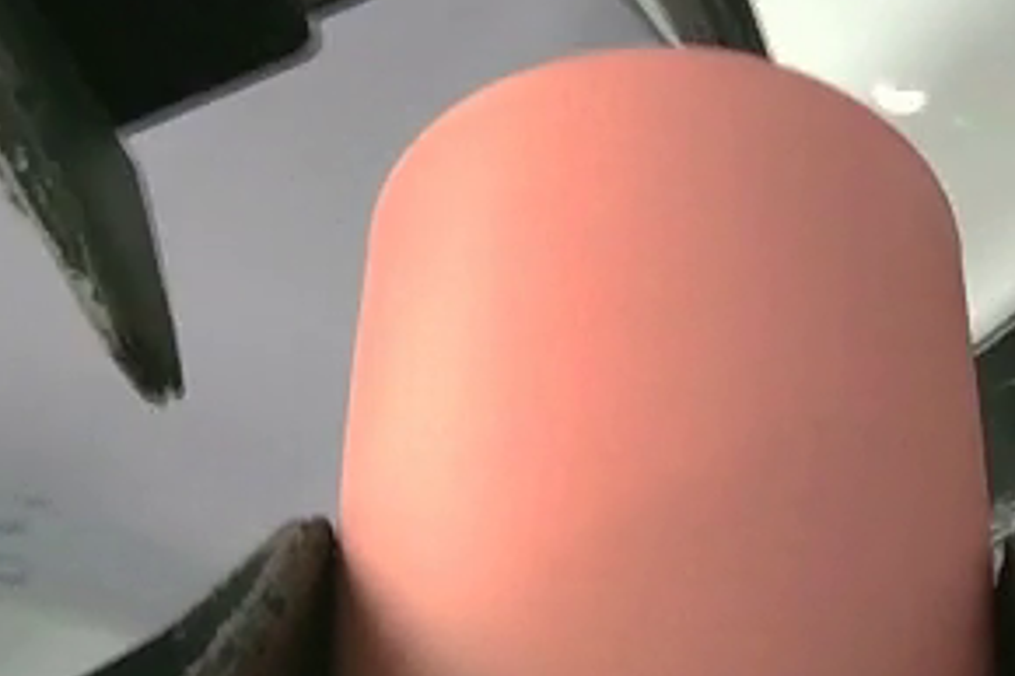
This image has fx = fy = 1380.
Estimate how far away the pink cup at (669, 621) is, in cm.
12.6
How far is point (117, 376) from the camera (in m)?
0.773
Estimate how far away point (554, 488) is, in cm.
11.8
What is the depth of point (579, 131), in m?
0.137
